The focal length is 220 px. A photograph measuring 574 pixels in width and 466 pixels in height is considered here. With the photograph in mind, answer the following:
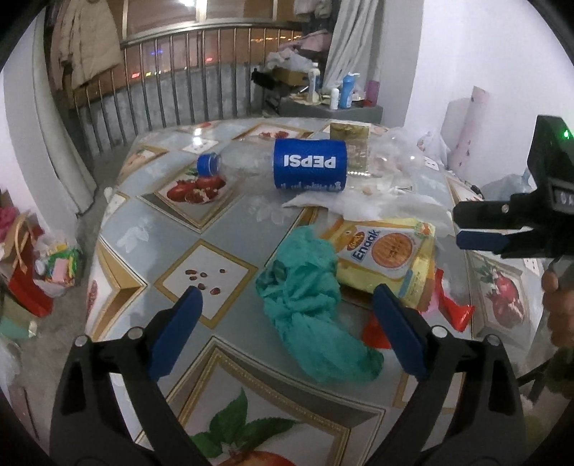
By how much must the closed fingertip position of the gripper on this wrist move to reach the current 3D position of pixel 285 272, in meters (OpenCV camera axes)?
(-0.002, -0.006, 0.007)

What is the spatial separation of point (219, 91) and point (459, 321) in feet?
7.952

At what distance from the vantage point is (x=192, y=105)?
1818 millimetres

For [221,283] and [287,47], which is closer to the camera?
[221,283]

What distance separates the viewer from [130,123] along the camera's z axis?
1.593 m

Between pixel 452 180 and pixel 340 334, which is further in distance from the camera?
pixel 452 180

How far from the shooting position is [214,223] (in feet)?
0.742

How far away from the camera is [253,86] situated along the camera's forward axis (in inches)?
76.93

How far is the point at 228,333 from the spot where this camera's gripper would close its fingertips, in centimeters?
6.2

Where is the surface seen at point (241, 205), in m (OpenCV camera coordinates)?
(-0.055, -0.026, 0.252)

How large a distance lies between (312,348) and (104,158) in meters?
2.379

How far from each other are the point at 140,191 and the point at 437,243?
0.400m

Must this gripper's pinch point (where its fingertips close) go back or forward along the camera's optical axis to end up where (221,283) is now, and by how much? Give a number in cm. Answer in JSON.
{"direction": "forward", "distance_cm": 4.4}

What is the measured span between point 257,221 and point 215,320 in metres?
0.117

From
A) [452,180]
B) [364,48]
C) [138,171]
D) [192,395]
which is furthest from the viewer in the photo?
[364,48]

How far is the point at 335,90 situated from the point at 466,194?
795 millimetres

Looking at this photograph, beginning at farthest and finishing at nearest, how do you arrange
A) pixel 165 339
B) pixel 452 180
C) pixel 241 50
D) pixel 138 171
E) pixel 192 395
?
pixel 241 50 → pixel 452 180 → pixel 138 171 → pixel 192 395 → pixel 165 339

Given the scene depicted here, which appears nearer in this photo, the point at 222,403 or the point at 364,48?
the point at 222,403

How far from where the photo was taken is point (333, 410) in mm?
106

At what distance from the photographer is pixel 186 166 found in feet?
1.048

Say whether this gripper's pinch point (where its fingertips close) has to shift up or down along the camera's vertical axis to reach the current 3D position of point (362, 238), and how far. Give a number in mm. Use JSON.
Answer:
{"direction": "up", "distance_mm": 25}

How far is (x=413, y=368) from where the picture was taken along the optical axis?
61 mm

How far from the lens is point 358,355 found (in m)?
0.097

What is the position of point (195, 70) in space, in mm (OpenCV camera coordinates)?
(-908, -1532, 1600)

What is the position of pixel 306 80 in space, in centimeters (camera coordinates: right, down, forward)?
(13.2, -110.1, 138.1)

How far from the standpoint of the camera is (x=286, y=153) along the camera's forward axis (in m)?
0.224

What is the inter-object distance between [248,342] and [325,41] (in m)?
1.844
